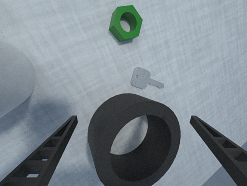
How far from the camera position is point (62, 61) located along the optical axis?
13.2 centimetres

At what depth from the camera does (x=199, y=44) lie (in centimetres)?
20.9

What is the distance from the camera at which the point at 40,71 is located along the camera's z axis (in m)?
0.126

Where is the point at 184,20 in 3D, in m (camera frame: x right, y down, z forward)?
(0.089, -0.107, 0.189)

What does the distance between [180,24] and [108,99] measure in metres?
0.152

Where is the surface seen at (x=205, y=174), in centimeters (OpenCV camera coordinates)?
(17.8, 17.7, 28.1)

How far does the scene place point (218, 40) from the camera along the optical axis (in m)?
0.226

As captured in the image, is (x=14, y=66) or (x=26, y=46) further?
(x=26, y=46)

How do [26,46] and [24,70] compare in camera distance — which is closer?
[24,70]

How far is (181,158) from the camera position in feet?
0.784

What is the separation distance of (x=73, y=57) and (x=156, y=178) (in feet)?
0.556

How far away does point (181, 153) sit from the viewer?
237 mm

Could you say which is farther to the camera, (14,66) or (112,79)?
(112,79)

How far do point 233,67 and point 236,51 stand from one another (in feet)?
0.104

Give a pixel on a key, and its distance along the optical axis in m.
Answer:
[143,79], 0.174 m

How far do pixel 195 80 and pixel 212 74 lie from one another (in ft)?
0.142

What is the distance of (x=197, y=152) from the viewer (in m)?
0.256

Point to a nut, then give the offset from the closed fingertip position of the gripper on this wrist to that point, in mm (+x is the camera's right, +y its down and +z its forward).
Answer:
(132, 21), offset (2, -105, 44)

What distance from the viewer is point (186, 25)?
0.628 feet
